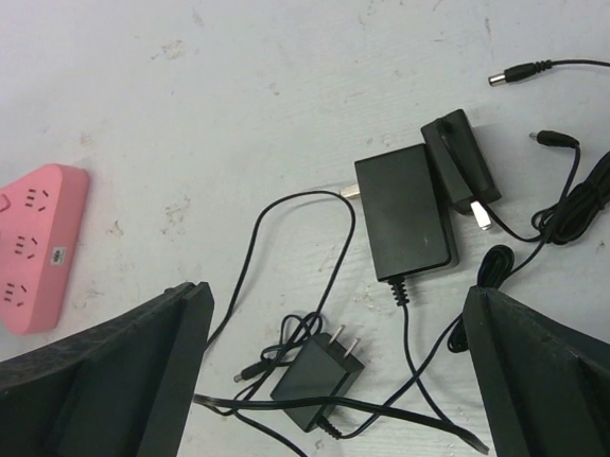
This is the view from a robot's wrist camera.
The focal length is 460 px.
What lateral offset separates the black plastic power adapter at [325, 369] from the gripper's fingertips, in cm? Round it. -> 1 to the left
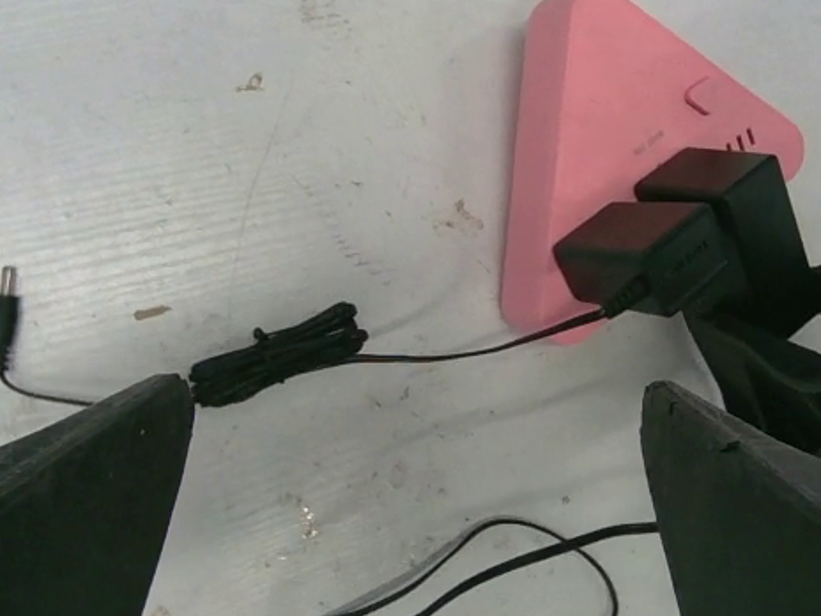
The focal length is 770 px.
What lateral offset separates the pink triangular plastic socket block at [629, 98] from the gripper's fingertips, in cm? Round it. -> 7 to the right
